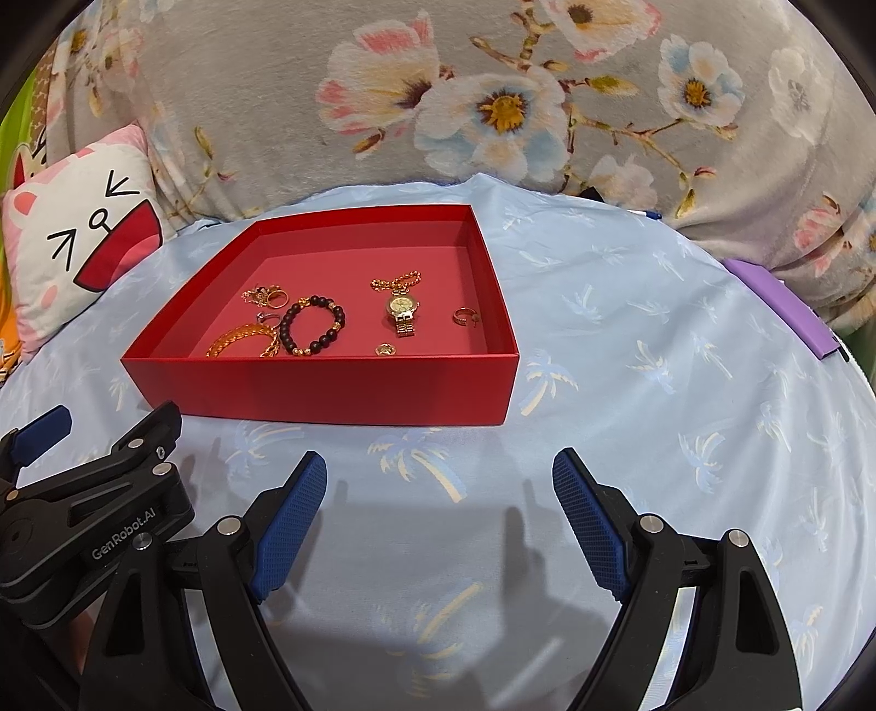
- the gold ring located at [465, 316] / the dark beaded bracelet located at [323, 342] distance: 4 inches
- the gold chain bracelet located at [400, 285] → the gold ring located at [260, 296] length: 5 inches
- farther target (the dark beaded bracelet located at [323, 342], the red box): The dark beaded bracelet
